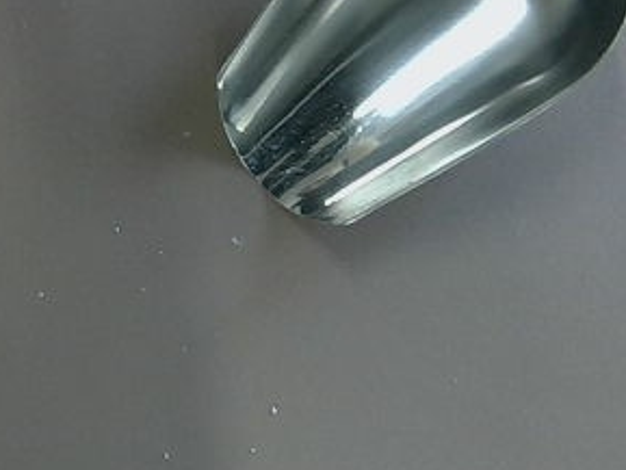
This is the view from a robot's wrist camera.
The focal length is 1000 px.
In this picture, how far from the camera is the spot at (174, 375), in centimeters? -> 36.2 centimeters
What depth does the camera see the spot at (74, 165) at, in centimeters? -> 36.5 centimeters
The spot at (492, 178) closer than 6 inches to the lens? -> No
